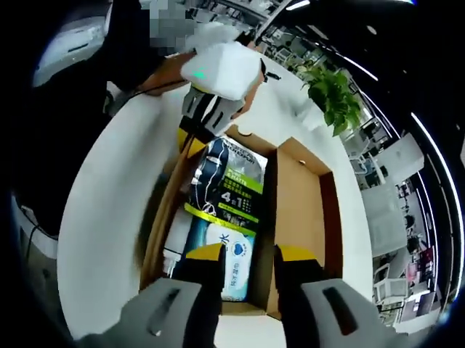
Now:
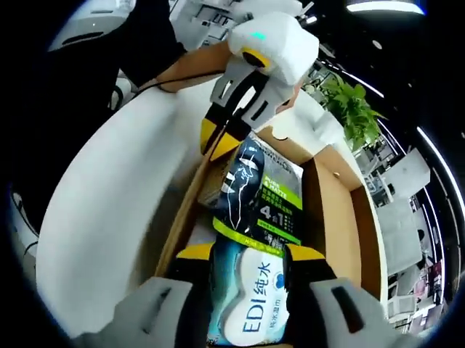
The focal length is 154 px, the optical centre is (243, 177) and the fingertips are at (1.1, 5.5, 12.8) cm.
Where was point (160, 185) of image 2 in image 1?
[153, 175]
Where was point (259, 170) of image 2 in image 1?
[222, 164]
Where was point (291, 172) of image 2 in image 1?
[255, 162]
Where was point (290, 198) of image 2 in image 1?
[250, 185]
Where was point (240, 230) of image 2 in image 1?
[205, 211]
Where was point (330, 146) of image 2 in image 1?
[295, 138]
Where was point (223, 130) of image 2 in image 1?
[192, 136]
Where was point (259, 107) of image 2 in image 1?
[217, 117]
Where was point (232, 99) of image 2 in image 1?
[198, 111]
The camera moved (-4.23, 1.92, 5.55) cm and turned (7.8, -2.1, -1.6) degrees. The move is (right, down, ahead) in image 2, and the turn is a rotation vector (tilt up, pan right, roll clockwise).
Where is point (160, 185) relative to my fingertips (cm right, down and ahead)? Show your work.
Same point in image 1: (153, 175)
Lens distortion: too large to triangulate
Depth by eye ≈ 18.6 cm
Right of the camera ≈ -11.1 cm
Down from the camera ≈ 1.2 cm
From the fingertips = (right, down, depth) - fingertips = (-11.1, 1.2, 18.6) - (1.1, 5.5, 12.8) = (-12.2, -4.3, 5.8) cm
Between the fingers? no
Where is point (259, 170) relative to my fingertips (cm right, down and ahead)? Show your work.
Same point in image 1: (222, 164)
Lens distortion: small
Without the rotation = (222, 164) rotated by (-7.8, 2.1, 1.6) degrees = (228, 185)
Disparity in x = 228 - 259 = -31 px
Pixels from centre = 228 - 243 = -15 px
Depth = (focal length * move right - pixels from centre * move ahead) / disparity = (154 * (-4.23) - (-15) * 5.55) / (-31) = (-651.42 - (-83.25)) / (-31) = -568.17 / (-31) = 18.3 cm
Right of the camera = (x - centre x) * depth / focal length = (259 - 243) * 18.3 / 154 = 1.9 cm
Down from the camera = (y - centre y) * depth / focal length = (170 - 177) * 18.3 / 154 = -0.8 cm
From the fingertips = (right, down, depth) - fingertips = (1.9, -0.8, 18.3) - (1.1, 5.5, 12.8) = (0.8, -6.3, 5.5) cm
Between the fingers? no
